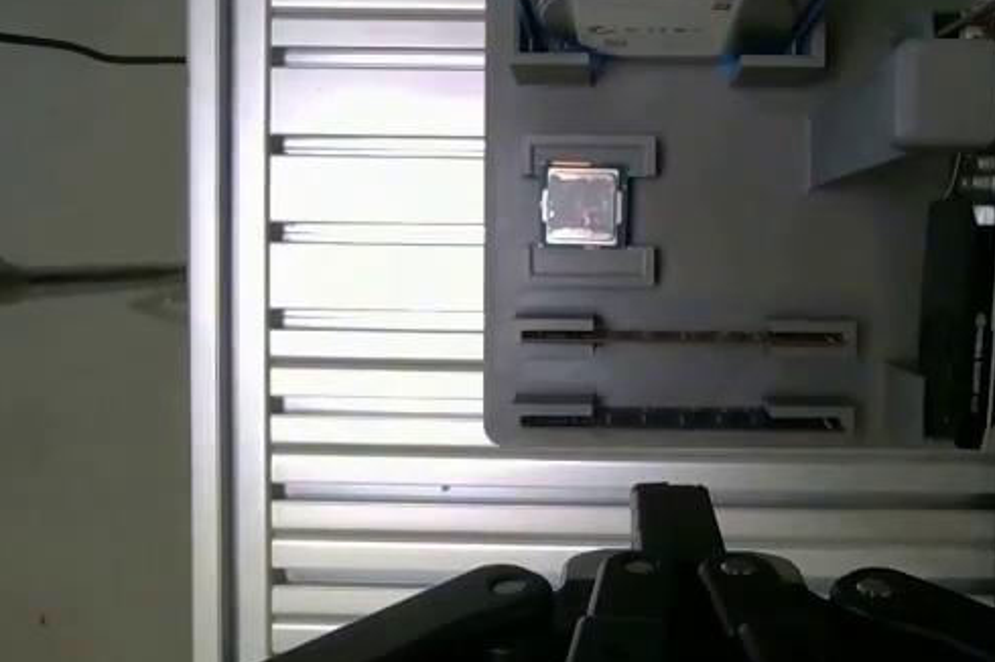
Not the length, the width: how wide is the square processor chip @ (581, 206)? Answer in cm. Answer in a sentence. The physical width of the square processor chip @ (581, 206) comes out to 3.4 centimeters.
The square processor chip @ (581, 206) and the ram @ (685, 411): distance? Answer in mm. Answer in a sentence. Measured in 3D, the distance from the square processor chip @ (581, 206) to the ram @ (685, 411) is 101 millimeters.
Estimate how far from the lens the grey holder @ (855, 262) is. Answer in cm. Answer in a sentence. Measured from the camera, the grey holder @ (855, 262) is 35.3 centimeters away.
